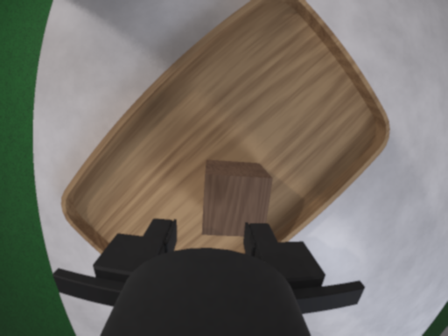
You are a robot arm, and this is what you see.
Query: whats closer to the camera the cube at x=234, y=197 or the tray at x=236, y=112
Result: The cube
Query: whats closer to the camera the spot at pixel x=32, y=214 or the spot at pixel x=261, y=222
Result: The spot at pixel x=261, y=222
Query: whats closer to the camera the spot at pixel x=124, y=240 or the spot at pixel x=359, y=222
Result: The spot at pixel x=124, y=240
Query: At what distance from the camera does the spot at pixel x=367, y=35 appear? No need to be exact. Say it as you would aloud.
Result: Seventeen centimetres
